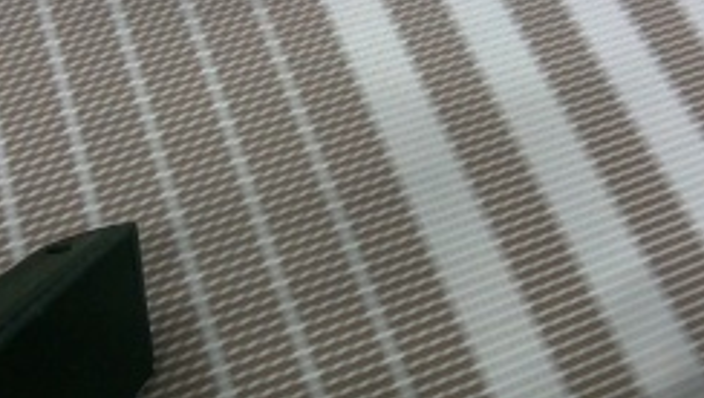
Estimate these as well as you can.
The range offset of pixel (24, 15) beyond pixel (702, 350) is 3 centimeters.
From where the picture was taken, the placemat near (434, 214) is about 11 centimeters away.
In the depth comparison of pixel (598, 347) and pixel (693, 24), the closer one is pixel (598, 347).
From the viewpoint of this photo, pixel (249, 310) is 10 centimeters away.
In camera coordinates, pixel (604, 56) has a depth of 12 centimeters.
